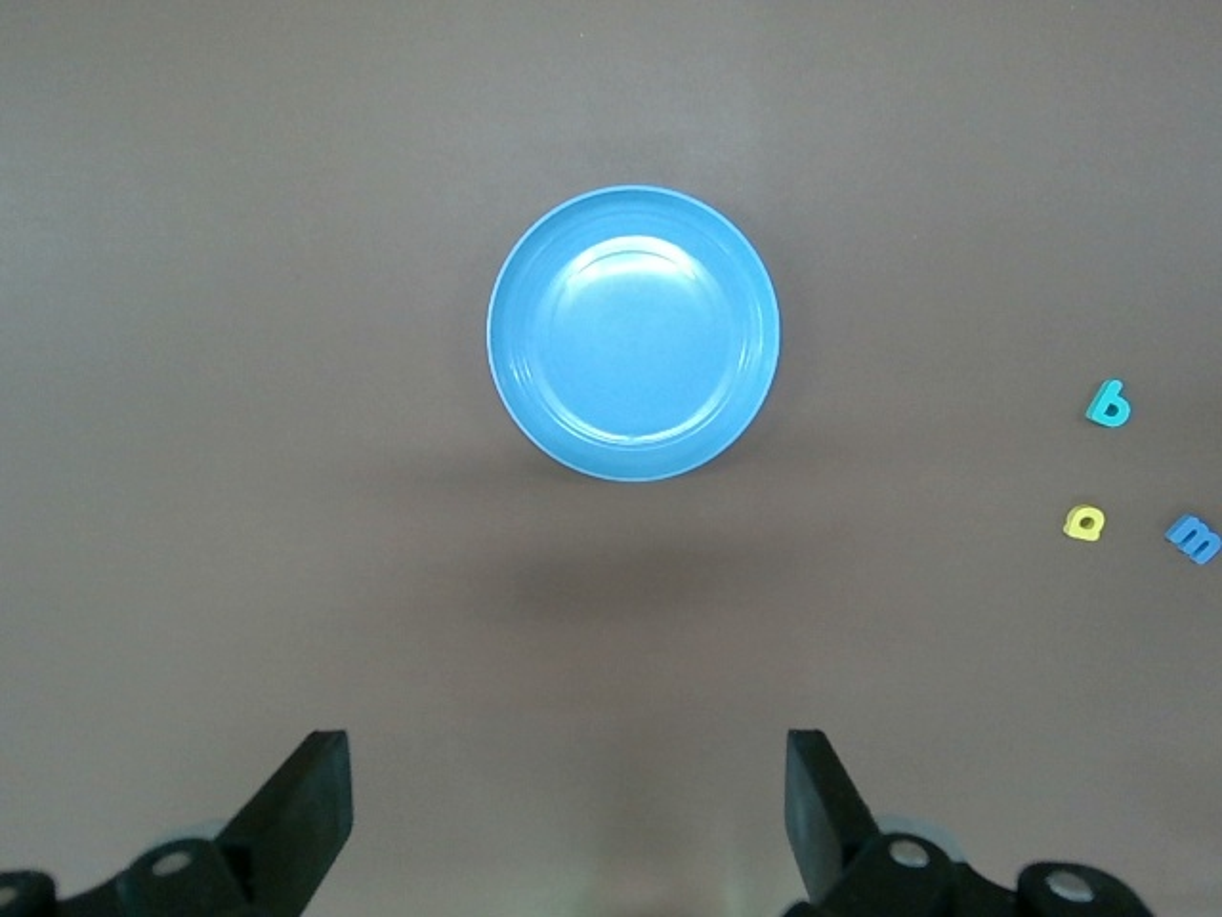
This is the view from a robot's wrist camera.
Prompt: Could a parallel gripper set to 20 inches close around the blue plate located at x=634, y=323?
Response: yes

